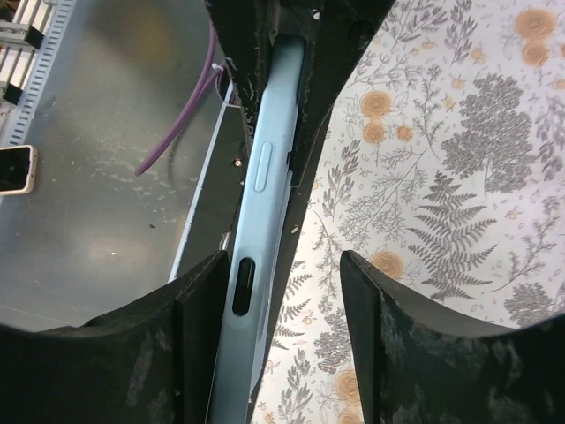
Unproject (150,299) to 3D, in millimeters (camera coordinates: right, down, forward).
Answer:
(-36, 22, 93)

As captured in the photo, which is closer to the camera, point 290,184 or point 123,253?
point 290,184

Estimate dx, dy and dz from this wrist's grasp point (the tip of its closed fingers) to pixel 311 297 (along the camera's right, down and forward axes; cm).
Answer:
(3.3, 8.3, 28.6)

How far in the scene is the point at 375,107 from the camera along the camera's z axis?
0.460 m

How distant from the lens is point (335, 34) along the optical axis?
102mm

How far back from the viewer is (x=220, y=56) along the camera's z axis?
52.1 cm

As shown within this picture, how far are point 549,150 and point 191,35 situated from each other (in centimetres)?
52.5

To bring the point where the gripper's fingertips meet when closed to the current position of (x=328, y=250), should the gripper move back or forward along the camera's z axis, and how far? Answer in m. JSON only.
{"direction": "forward", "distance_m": 0.292}

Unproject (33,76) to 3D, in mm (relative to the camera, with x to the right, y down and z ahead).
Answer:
(-438, -242, 594)

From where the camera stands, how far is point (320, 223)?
1.473 feet

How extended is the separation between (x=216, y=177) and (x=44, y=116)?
1.114 ft

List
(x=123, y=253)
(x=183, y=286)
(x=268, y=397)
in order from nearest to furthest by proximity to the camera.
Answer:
1. (x=183, y=286)
2. (x=268, y=397)
3. (x=123, y=253)

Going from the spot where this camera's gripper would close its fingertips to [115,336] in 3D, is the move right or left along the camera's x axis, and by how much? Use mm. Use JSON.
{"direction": "left", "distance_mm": 28}

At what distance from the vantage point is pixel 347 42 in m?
0.104

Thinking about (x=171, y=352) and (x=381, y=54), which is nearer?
(x=171, y=352)

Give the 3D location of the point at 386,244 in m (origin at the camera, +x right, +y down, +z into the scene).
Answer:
(0.124, 0.035, 0.428)

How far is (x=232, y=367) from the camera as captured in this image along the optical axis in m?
0.110

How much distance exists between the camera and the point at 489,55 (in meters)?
0.441

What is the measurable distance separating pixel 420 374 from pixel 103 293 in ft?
1.715

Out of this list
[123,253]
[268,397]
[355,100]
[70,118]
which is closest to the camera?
[268,397]

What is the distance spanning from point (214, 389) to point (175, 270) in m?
0.389

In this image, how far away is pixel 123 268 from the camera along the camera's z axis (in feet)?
1.620

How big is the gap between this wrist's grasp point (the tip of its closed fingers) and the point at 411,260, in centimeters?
31.2

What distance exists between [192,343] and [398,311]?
57 millimetres

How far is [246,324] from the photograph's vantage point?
4.41 inches

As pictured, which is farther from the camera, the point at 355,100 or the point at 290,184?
the point at 355,100

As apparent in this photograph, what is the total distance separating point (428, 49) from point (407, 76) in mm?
46
